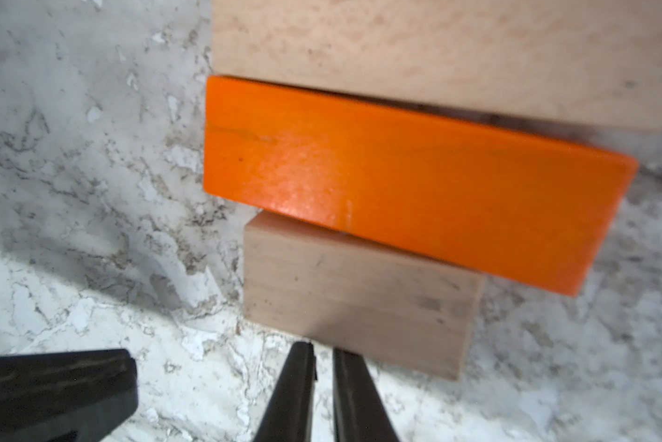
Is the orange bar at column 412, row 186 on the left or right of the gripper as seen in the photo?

Right

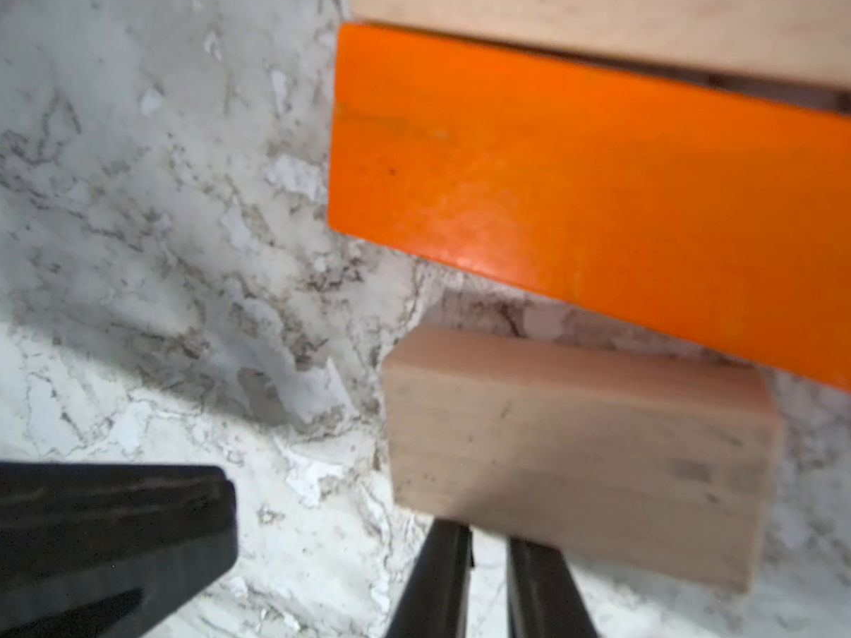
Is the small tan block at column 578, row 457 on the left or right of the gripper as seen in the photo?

Right

